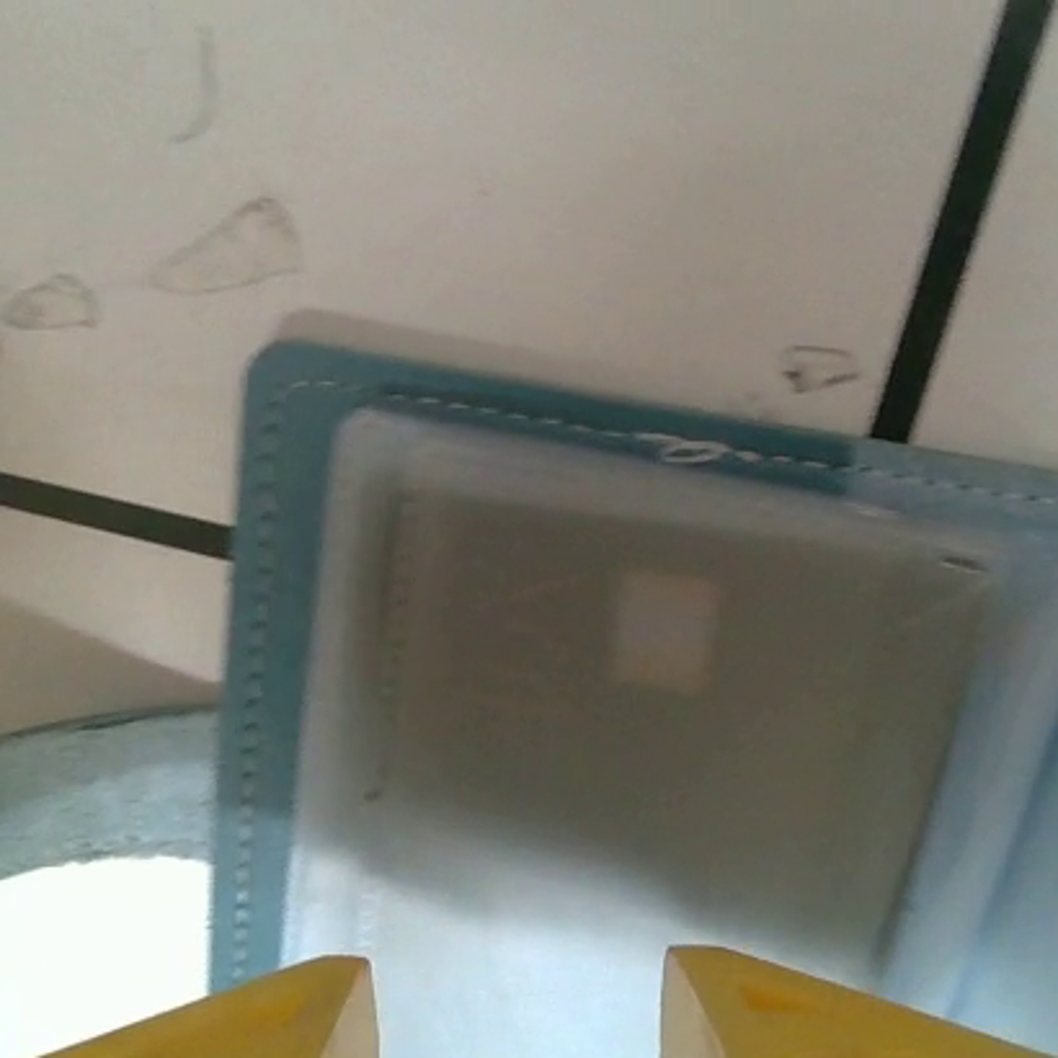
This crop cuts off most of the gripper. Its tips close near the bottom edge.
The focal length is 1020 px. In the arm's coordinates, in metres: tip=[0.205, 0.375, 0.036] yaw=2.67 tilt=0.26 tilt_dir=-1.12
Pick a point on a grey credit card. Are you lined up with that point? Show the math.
Grey credit card: at (651, 698)
Spot straight below the gripper: (551, 893)
Gap right in the image ~ 0.011 m
Gap up in the image ~ 0.023 m
Image right, in the arm's axes = (cos(yaw), sin(yaw)) = (cos(2.67), sin(2.67)) = (-0.891, 0.454)
Image up, in the arm's axes = (-sin(yaw), cos(yaw)) = (-0.454, -0.891)
Move = gap right * image right + gap up * image up = 0.011 * (-0.891, 0.454) + 0.023 * (-0.454, -0.891) = (-0.020, -0.015) m
Target = tip + move = (0.205, 0.375) + (-0.020, -0.015) = (0.185, 0.360) m
Length of the move = sqrt((-0.020)**2 + (-0.015)**2) = 0.025 m
Lined up (within 0.02 m)? 0.025 >= 0.02, so no
